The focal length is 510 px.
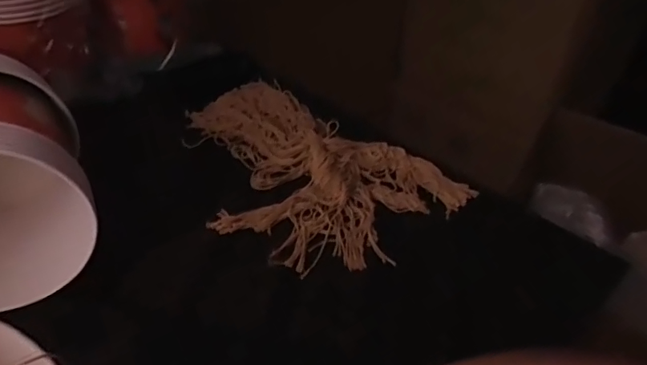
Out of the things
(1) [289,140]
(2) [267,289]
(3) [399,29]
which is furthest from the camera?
(3) [399,29]

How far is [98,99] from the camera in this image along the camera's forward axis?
28.52 inches

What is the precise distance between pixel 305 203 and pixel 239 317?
0.460 feet

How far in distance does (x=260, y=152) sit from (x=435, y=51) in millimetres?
876

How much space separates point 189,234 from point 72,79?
323 millimetres

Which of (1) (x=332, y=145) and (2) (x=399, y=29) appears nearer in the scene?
(1) (x=332, y=145)

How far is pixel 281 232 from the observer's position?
543mm

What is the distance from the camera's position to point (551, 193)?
0.688 metres

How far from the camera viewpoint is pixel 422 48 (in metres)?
1.426

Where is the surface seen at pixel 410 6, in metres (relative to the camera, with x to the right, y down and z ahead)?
(0.249, -0.503, 1.481)

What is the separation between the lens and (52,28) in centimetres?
66.7

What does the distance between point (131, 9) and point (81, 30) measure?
0.283 ft

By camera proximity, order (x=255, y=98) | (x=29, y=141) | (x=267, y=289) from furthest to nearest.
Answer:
(x=255, y=98) > (x=267, y=289) > (x=29, y=141)

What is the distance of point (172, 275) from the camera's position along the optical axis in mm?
517

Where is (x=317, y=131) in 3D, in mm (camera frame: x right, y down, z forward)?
(-7, -63, 639)

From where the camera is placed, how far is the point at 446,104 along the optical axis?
1.321 metres

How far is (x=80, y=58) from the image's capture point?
0.694m

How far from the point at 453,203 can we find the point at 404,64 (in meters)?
1.040

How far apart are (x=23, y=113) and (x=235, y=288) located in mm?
251

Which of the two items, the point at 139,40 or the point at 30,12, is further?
the point at 139,40

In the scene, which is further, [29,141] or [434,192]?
[434,192]

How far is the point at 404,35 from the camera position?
1531mm

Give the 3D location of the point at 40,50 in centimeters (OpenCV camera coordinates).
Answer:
(-36.7, -17.1, 66.9)
